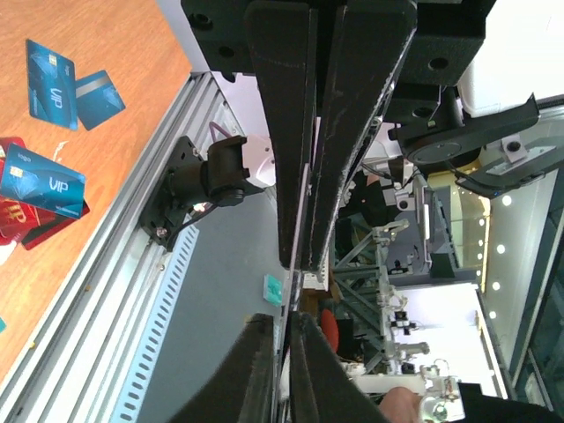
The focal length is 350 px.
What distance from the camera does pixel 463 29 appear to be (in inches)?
4.43

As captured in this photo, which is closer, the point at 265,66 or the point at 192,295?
the point at 265,66

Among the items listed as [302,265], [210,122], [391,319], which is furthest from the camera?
[391,319]

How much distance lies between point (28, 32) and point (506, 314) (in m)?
5.141

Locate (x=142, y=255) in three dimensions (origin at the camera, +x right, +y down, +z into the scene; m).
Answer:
(-0.183, 0.062, 0.459)

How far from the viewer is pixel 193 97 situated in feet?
2.142

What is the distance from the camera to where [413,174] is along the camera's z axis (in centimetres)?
91.2

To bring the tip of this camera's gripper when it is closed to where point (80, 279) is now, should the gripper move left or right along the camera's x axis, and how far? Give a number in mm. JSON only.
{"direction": "left", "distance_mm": 214}

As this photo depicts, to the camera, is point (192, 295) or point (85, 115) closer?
point (85, 115)

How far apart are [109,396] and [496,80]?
488mm

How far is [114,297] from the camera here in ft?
1.330

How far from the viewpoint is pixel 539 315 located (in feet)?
11.992

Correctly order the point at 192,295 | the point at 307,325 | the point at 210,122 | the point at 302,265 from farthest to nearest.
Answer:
the point at 210,122 → the point at 192,295 → the point at 302,265 → the point at 307,325

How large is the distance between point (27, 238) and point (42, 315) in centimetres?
7.5

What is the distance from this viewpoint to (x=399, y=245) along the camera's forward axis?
3.701m

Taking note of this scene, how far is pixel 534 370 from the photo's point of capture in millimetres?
3676

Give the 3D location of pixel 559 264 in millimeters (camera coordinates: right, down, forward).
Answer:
(2753, 549, 3361)

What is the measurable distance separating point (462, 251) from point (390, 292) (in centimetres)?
160.9

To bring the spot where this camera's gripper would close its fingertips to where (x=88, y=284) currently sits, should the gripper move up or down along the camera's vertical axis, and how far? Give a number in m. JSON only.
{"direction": "down", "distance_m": 0.049}

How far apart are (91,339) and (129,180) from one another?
0.203 metres

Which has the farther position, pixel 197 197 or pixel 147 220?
pixel 197 197

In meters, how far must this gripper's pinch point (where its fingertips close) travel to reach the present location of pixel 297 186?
0.041

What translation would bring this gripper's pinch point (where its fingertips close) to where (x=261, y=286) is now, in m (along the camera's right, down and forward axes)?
(-0.041, 0.144, 0.692)

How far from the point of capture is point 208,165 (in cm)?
49.0

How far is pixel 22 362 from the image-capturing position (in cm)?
30.2

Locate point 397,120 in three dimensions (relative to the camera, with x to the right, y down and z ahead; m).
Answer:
(0.053, -0.040, 0.154)

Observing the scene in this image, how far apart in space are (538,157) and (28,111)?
0.858 metres
